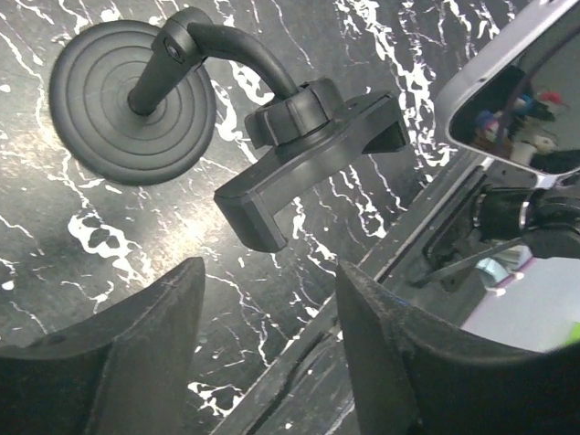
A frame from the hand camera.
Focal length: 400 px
distance from camera to the surface at 431,234 (m): 0.434
nearest pick (the surface at 159,143, the surface at 258,418): surface at 159,143
closest between the surface at 223,167 and the surface at 201,59: surface at 201,59
the surface at 220,136 z distance from camera (m): 0.312
depth reading for the surface at 121,35 (m): 0.269
